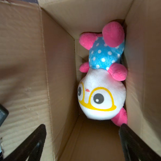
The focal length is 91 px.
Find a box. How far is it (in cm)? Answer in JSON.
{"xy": [24, 69], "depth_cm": 11.9}
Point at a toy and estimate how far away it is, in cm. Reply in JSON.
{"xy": [100, 100], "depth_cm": 18.1}
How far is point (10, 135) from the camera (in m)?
0.117
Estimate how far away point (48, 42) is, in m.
0.140
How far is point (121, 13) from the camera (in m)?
0.142
